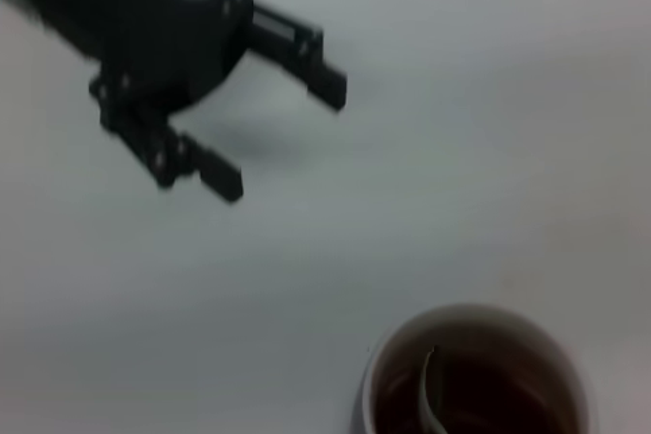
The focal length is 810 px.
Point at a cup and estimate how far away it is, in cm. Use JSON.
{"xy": [520, 400], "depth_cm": 32.3}
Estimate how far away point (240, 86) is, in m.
0.485
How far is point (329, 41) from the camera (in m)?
0.500
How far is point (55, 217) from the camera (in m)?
0.445
